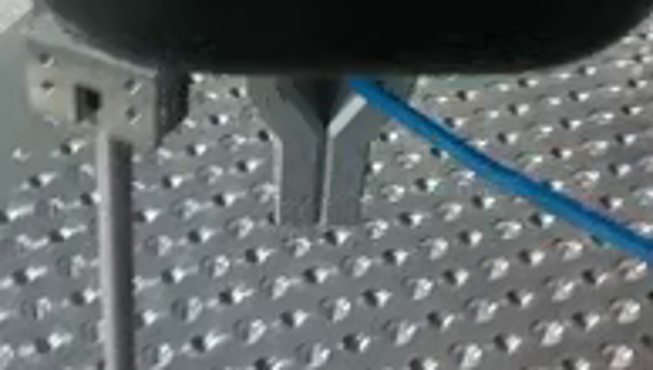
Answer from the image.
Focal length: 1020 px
How distant is the pale clip at pixel (95, 82) from the spot at (509, 240), in cm?
Answer:
The real-world distance between the spot at (509, 240) and the pale clip at pixel (95, 82) is approximately 18.6 centimeters.
How distant is the spot at (651, 45) from the spot at (109, 216), in cm?
Answer:
The real-world distance between the spot at (109, 216) and the spot at (651, 45) is approximately 29.7 centimeters.
How distant is the spot at (610, 317) from the spot at (254, 149), in cm?
Answer:
The real-world distance between the spot at (254, 149) and the spot at (610, 317) is approximately 13.1 centimeters.
How distant is the spot at (254, 311) from the spot at (641, 146), in cm?
Answer:
The real-world distance between the spot at (641, 146) and the spot at (254, 311) is approximately 17.0 centimeters.
camera to the pale clip at pixel (95, 82) distance pls
Report lengths in cm.
Answer:
The depth of the pale clip at pixel (95, 82) is 19.6 centimeters.
Where along the depth axis is the spot at (651, 45), counting from the camera, in cm?
Answer:
The spot at (651, 45) appears at a camera distance of 44.7 centimeters.
please estimate depth for the spot at (509, 240)
Report lengths in cm.
Answer:
The depth of the spot at (509, 240) is 34.5 centimeters.
